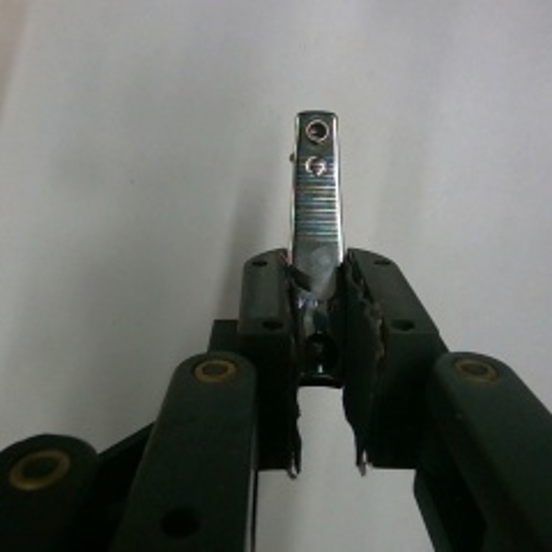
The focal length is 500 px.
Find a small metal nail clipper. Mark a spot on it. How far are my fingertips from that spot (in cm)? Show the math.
Where the fingertips would meet: at (311, 309), depth ≈ 11.4 cm
Small metal nail clipper: at (316, 194), depth ≈ 9.3 cm
Forward = object depth − fingertip depth = 9.3 − 11.4 = -2.1 cm
Right of the fingertips ≈ -0.1 cm
Down from the fingertips ≈ -2.3 cm
Distance = √(forward² + right² + down²) = √((-2.1)² + (-0.1)² + (-2.3)²) = 3.1 cm
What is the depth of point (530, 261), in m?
0.154
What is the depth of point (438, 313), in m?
0.155
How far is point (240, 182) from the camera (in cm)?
16.4
